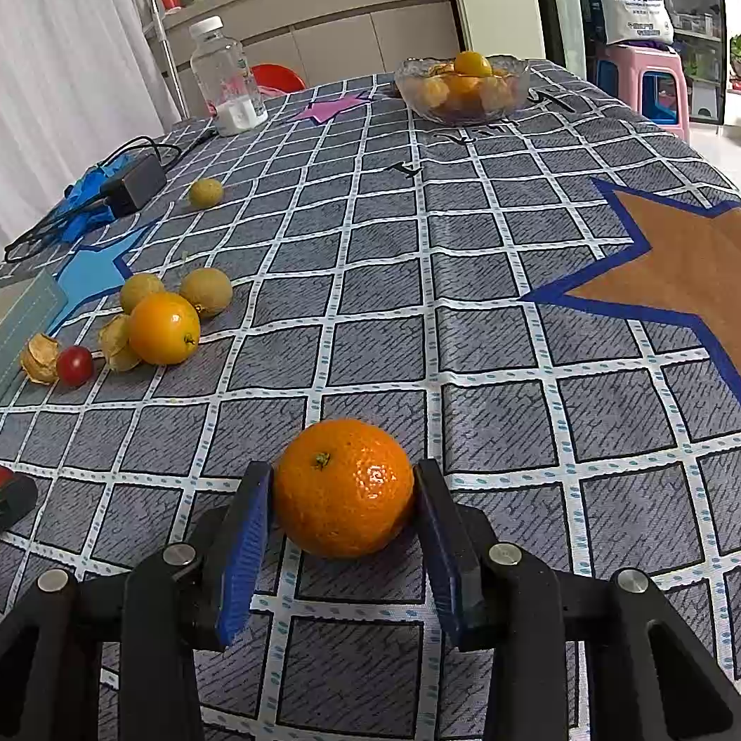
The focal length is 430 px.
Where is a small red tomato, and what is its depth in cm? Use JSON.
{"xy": [75, 360], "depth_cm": 20.2}
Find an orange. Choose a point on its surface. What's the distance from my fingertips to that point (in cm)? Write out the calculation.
Where the fingertips would meet: pixel (346, 480), depth ≈ 12.9 cm
Orange: pixel (344, 475), depth ≈ 10.2 cm
Ahead = object depth − fingertip depth = 10.2 − 12.9 = -2.7 cm
Right of the fingertips ≈ -0.1 cm
Down from the fingertips ≈ -0.9 cm
Total distance = √(ahead² + right² + down²) = √((-2.7)² + (-0.1)² + (-0.9)²) = 2.8 cm
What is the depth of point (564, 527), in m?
0.106
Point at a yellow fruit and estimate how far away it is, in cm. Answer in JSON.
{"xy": [137, 284], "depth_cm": 22.4}
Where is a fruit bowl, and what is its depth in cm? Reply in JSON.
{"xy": [445, 97], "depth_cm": 31.0}
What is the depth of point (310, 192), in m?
0.289
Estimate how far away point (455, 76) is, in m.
0.299
